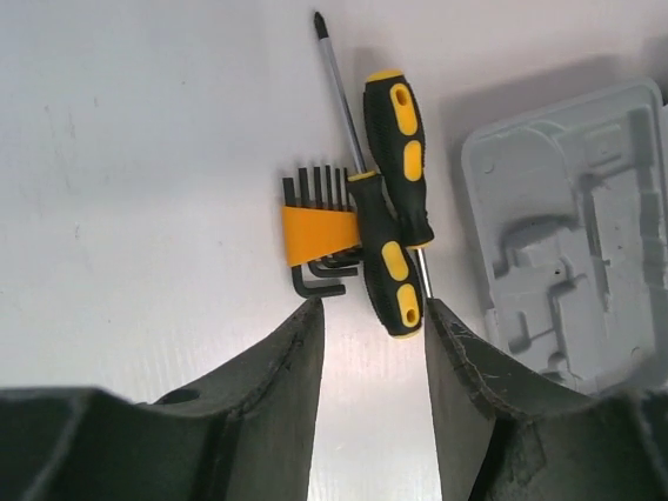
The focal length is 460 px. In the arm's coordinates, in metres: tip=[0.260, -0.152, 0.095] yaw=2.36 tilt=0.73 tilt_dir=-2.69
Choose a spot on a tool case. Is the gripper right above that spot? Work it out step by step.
Tool case: at (602, 195)
Going straight down, the gripper lands at: (328, 261)
Error right in the image ≈ 0.152 m
Error up in the image ≈ 0.028 m
Image right, in the arm's axes = (cos(yaw), sin(yaw)) = (cos(2.36), sin(2.36)) = (-0.710, 0.704)
Image up, in the arm's axes = (-sin(yaw), cos(yaw)) = (-0.704, -0.710)
Move = error right × image right + error up × image up = 0.152 × (-0.710, 0.704) + 0.028 × (-0.704, -0.710) = (-0.128, 0.087) m
New position = tip + move = (0.260, -0.152) + (-0.128, 0.087) = (0.132, -0.065) m
Distance to move = √((-0.128)² + 0.087²) = 0.155 m
Lined up (within 0.02 m)? 0.155 ≥ 0.02, so no
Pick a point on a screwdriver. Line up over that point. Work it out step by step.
Screwdriver: at (393, 286)
Going straight down, the gripper lands at: (328, 261)
Error right in the image ≈ 0.027 m
Error up in the image ≈ -0.010 m
Image right, in the arm's axes = (cos(yaw), sin(yaw)) = (cos(2.36), sin(2.36)) = (-0.710, 0.704)
Image up, in the arm's axes = (-sin(yaw), cos(yaw)) = (-0.704, -0.710)
Move = error right × image right + error up × image up = 0.027 × (-0.710, 0.704) + (-0.010) × (-0.704, -0.710) = (-0.012, 0.026) m
New position = tip + move = (0.260, -0.152) + (-0.012, 0.026) = (0.248, -0.126) m
Distance to move = √((-0.012)² + 0.026²) = 0.029 m
Lined up before the move (within 0.02 m)? 0.029 ≥ 0.02, so no
